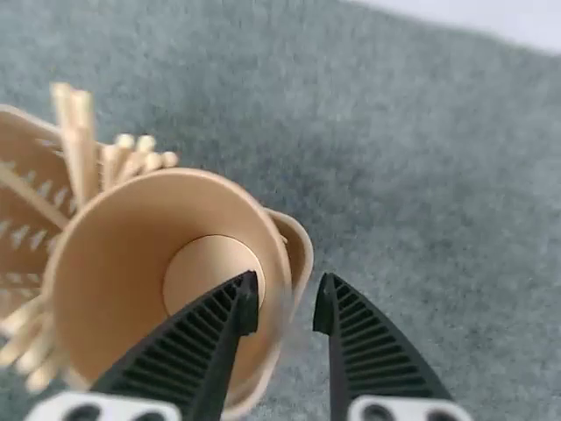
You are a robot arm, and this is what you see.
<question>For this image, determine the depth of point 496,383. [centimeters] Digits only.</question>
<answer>29.7</answer>
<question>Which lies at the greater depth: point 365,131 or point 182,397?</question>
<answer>point 365,131</answer>
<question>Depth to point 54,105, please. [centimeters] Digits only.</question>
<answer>32.4</answer>
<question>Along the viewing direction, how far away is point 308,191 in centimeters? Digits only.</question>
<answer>31.5</answer>
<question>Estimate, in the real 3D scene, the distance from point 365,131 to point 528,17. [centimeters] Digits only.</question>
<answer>18.0</answer>
